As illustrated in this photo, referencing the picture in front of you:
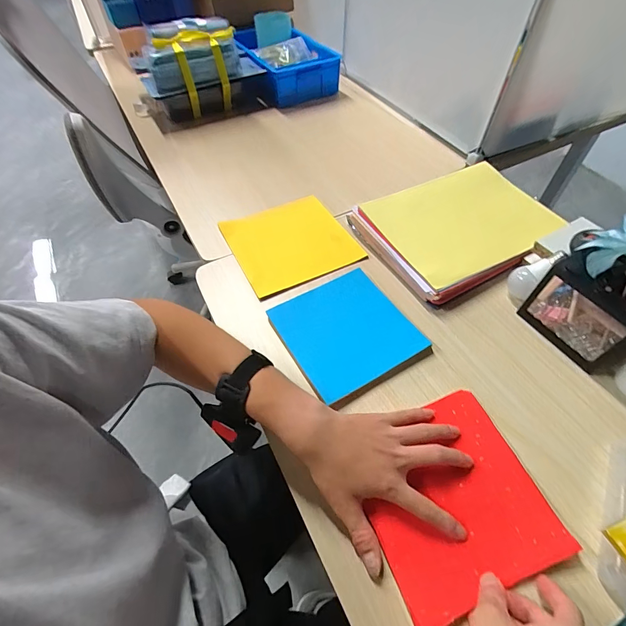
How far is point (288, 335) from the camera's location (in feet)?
1.637

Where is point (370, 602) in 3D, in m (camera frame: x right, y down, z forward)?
(0.053, 0.269, 0.317)

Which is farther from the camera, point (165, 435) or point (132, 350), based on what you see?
point (165, 435)

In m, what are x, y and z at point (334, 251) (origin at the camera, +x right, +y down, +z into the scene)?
(0.036, -0.102, 0.576)

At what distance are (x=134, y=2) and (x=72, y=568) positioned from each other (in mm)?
1634

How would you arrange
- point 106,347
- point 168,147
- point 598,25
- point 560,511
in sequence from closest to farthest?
1. point 106,347
2. point 560,511
3. point 598,25
4. point 168,147

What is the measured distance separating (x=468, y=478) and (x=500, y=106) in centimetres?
67.5

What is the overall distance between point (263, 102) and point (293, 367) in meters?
0.805

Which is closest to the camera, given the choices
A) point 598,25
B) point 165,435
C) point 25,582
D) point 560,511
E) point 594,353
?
point 25,582

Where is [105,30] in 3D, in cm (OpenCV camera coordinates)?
(-70.5, -95.9, 118.6)

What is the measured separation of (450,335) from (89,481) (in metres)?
0.448

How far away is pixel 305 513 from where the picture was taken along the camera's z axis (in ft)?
1.177

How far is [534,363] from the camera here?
456 mm

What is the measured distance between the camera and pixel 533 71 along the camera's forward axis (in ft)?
2.077

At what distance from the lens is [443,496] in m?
0.364

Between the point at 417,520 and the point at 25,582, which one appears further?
the point at 417,520

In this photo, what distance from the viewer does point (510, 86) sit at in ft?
2.115

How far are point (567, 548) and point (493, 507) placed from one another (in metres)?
0.065

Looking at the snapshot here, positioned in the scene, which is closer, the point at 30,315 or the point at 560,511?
the point at 30,315

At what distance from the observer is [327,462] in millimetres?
330

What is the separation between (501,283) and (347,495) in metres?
0.406

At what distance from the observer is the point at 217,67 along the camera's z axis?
836 mm

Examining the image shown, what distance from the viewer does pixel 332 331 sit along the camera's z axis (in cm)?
50.7
